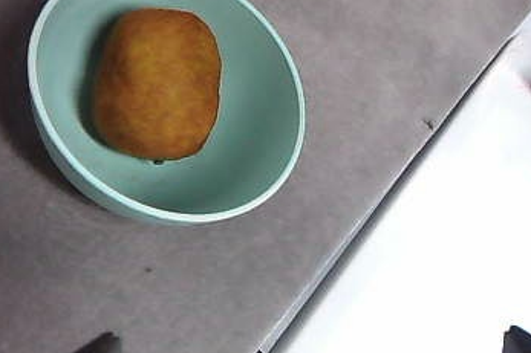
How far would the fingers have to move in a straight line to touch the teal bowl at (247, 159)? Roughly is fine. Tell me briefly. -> 215 mm away.
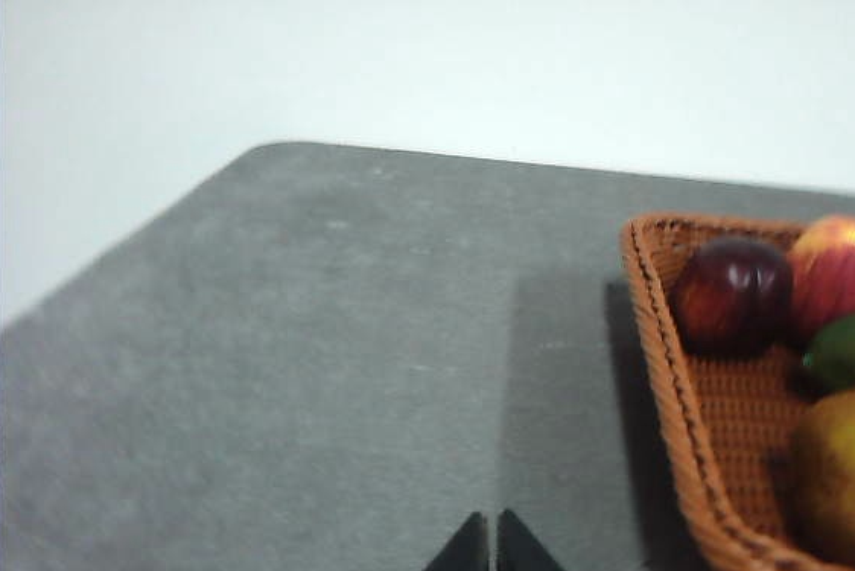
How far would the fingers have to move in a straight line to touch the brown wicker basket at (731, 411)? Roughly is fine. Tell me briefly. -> 250 mm away.
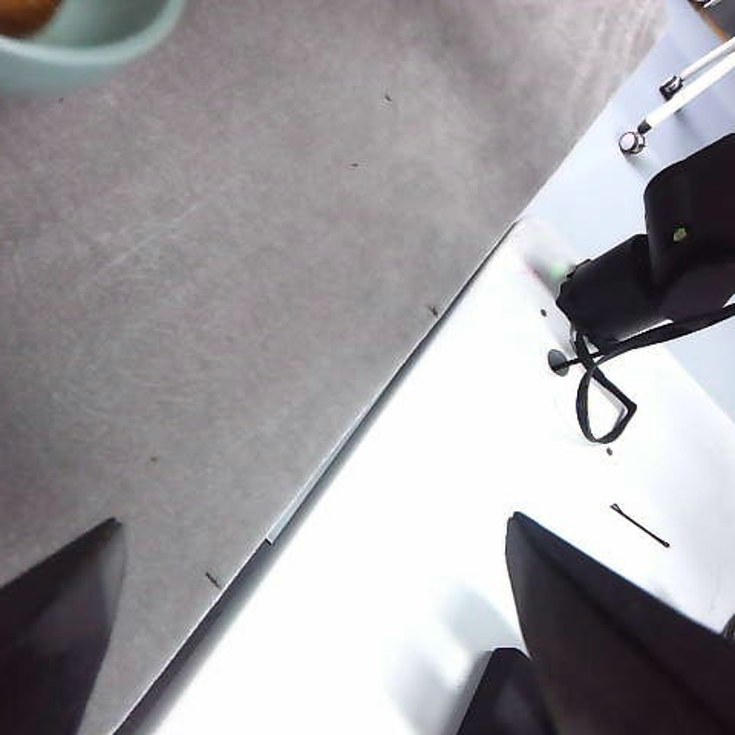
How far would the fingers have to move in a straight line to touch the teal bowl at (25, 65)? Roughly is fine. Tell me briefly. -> 191 mm away.
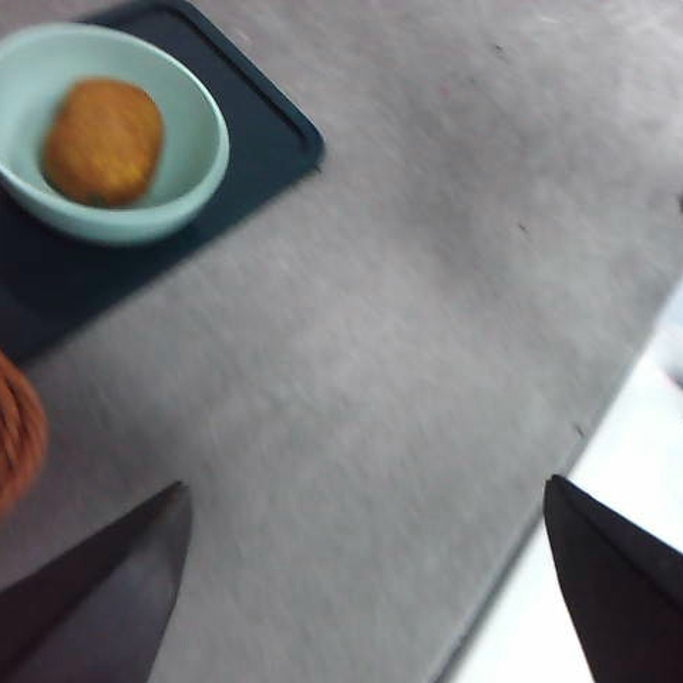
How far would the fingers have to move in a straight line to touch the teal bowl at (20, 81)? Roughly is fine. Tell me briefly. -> 328 mm away.
